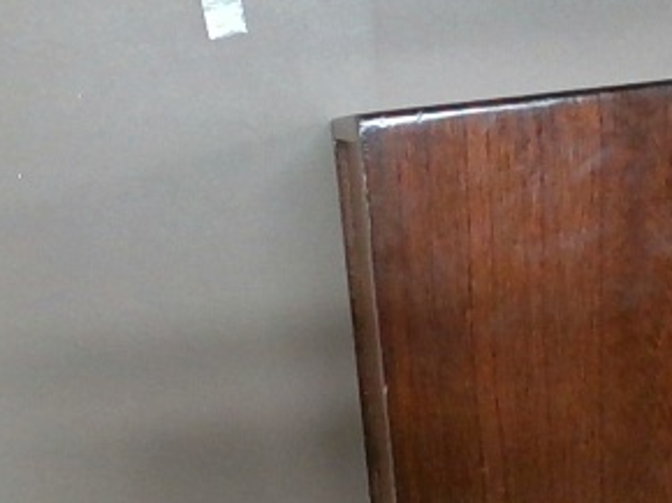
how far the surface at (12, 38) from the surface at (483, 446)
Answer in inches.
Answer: The distance is about 15.0 in.
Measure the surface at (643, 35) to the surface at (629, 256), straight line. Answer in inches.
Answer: Somewhere around 10.0 in.
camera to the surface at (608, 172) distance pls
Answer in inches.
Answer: About 14.5 in.
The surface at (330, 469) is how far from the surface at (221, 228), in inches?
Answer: They're about 6.8 in apart.
